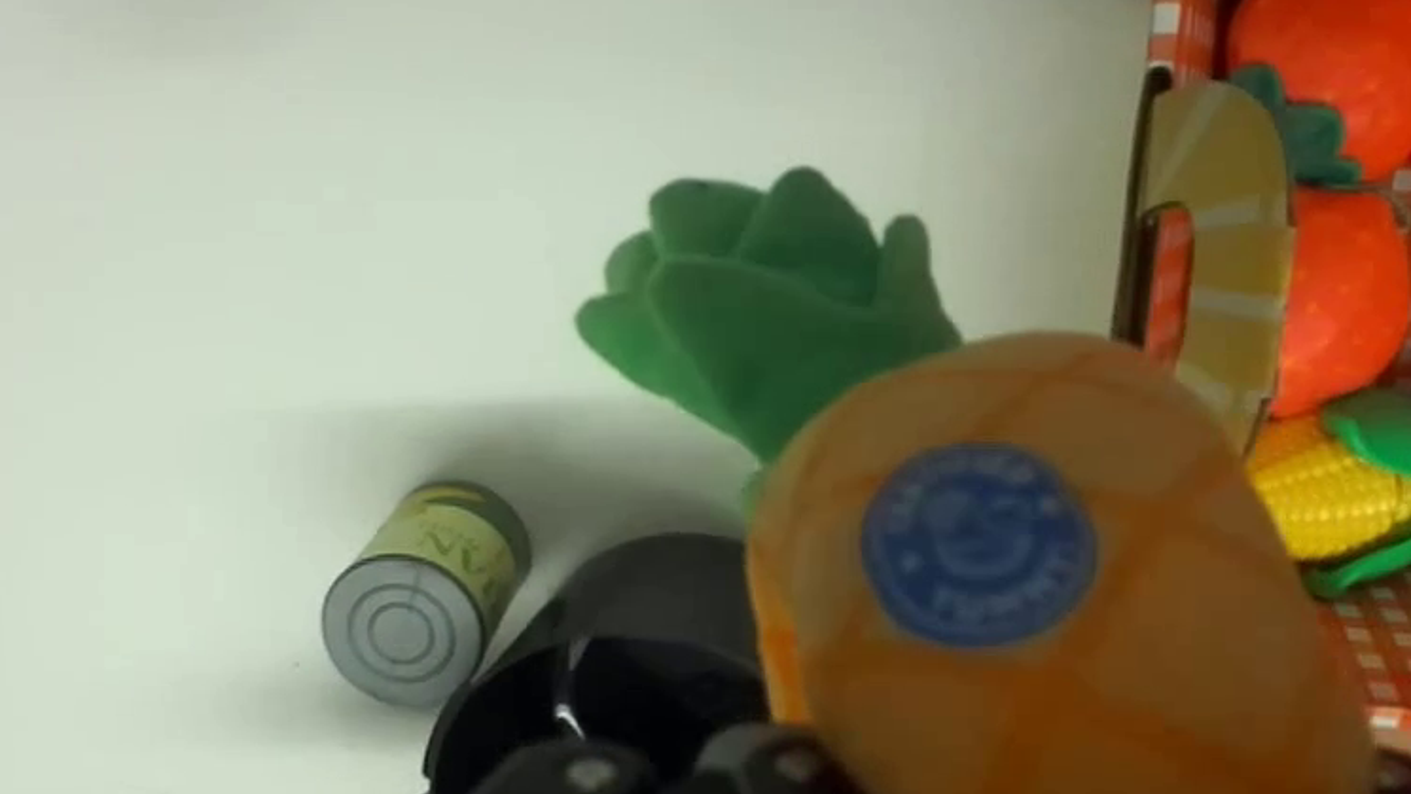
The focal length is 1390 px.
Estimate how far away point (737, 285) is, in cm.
16.5
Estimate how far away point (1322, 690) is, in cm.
12.2
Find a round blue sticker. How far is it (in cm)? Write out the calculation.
Location: (976, 522)
Edges: (862, 545), (1095, 545)
Size in the image = 1095 - 862 = 233 px
Physical size: about 2.1 cm
Distance = focal length * physical size / size in the image = 1390 * 2.1 / 233 = 12.5 cm
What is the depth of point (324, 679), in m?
0.44
